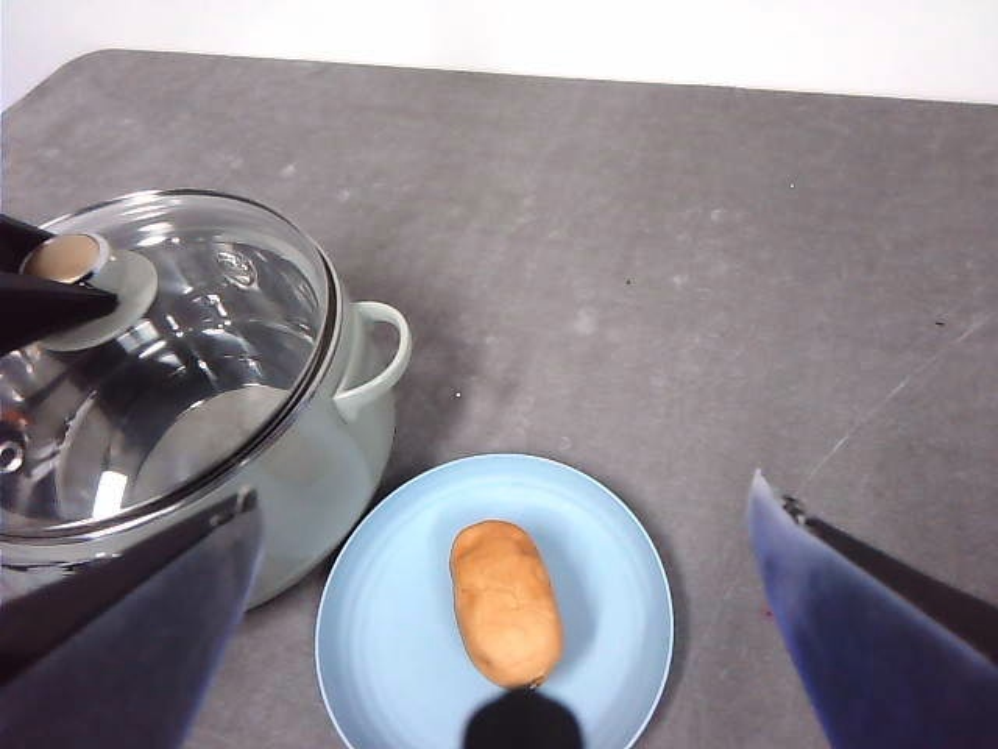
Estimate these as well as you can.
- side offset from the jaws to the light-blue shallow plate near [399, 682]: left 2.5 inches
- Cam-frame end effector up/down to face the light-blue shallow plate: down
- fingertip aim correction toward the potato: left 0.1 inches, down 6.7 inches
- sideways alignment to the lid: left 10.1 inches
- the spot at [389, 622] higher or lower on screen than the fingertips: lower
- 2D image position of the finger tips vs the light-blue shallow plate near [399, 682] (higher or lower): higher
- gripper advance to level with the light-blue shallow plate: 7.6 inches
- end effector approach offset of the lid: 13.4 inches
